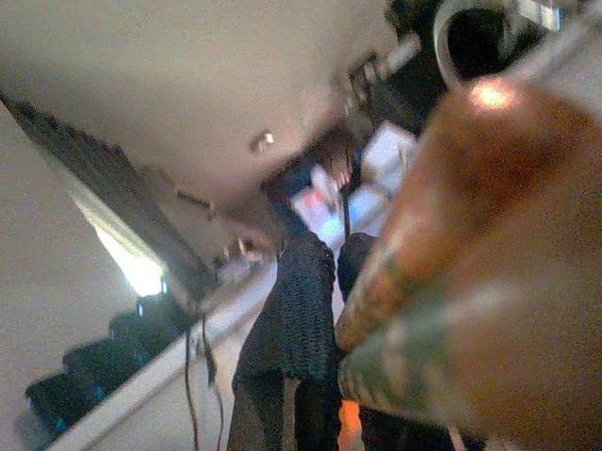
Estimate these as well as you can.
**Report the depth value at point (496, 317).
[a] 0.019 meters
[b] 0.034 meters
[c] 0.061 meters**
b

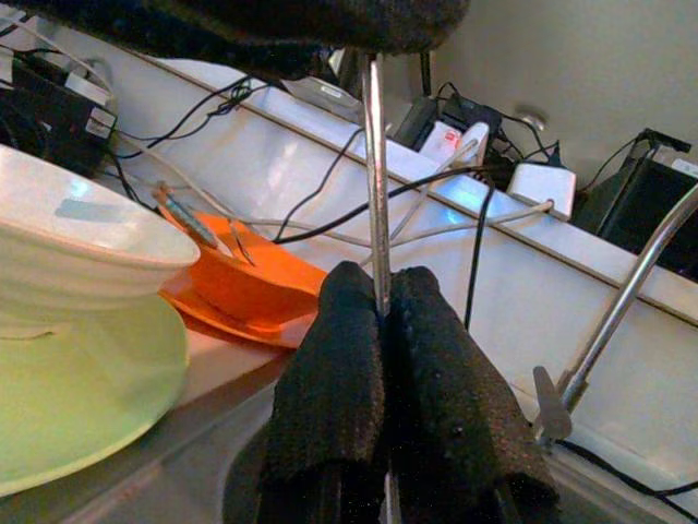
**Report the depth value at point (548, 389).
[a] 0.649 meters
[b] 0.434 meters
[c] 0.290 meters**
b

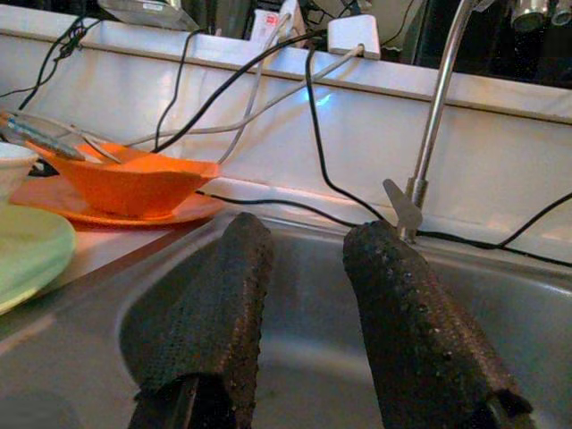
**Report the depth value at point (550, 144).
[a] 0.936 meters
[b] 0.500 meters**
b

